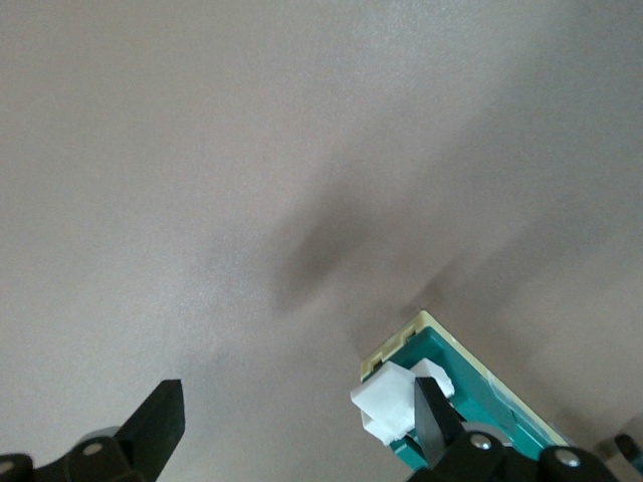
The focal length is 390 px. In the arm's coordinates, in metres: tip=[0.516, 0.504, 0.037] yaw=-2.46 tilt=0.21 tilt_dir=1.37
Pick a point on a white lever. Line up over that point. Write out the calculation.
White lever: at (387, 403)
Going straight down, the gripper lands at: (313, 341)
Gap right in the picture ≈ 0.037 m
Gap up in the picture ≈ -0.002 m
Picture right, in the arm's axes = (cos(yaw), sin(yaw)) = (cos(-2.46), sin(-2.46)) = (-0.777, -0.630)
Picture up, in the arm's axes = (-sin(yaw), cos(yaw)) = (0.630, -0.777)
Move = gap right × picture right + gap up × picture up = 0.037 × (-0.777, -0.630) + (-0.002) × (0.630, -0.777) = (-0.030, -0.022) m
Goal = tip + move = (0.516, 0.504) + (-0.030, -0.022) = (0.486, 0.482) m
Distance to move = √((-0.030)² + (-0.022)²) = 0.037 m
Lined up already (within 0.02 m)? 0.037 ≥ 0.02, so no
